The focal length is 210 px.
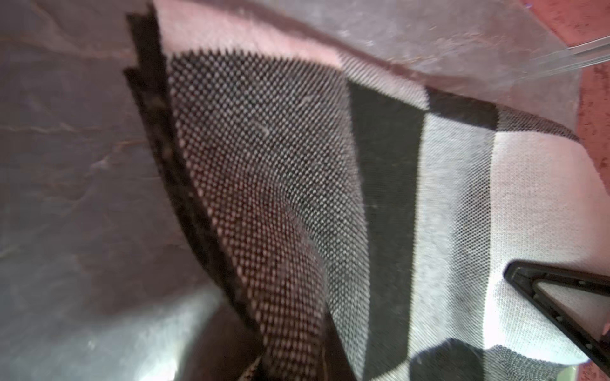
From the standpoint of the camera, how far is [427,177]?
14.6 cm

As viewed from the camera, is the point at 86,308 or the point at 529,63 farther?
the point at 529,63

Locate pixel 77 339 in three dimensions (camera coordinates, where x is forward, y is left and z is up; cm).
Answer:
(8.0, 8.5, -5.3)

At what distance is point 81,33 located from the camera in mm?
77

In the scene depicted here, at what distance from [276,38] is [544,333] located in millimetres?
256

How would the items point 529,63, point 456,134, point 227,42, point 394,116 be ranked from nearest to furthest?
point 227,42 → point 394,116 → point 456,134 → point 529,63

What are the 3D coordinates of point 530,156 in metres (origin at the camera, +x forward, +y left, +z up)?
(0.175, -0.187, 0.025)

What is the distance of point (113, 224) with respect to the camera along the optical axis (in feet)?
0.275

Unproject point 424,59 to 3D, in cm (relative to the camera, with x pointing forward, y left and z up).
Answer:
(17.0, -9.7, 9.7)

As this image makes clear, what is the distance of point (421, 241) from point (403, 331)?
5.5 centimetres

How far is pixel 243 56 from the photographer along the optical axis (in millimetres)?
78

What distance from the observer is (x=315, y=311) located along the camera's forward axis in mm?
71

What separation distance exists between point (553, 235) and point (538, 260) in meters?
0.022

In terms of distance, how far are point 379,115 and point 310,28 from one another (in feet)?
0.199

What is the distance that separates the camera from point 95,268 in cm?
8.2

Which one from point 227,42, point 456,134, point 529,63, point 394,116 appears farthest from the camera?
point 529,63

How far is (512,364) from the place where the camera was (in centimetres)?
16.8

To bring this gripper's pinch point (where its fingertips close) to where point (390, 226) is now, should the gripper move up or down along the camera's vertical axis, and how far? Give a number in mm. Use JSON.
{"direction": "up", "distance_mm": 29}

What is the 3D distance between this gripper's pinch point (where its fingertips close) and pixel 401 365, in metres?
0.094

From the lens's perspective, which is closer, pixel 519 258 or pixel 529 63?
pixel 519 258

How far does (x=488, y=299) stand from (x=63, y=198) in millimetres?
264

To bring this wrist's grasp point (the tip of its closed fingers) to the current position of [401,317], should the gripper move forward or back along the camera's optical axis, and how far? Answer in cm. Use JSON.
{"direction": "forward", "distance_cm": 4.1}

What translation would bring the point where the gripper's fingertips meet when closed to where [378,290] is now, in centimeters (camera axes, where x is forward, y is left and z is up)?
(3.0, -4.4, -0.5)

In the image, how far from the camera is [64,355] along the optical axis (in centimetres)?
7.8

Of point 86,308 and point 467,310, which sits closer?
point 86,308

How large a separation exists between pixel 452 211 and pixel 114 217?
203mm

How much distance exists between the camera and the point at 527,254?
0.163 m
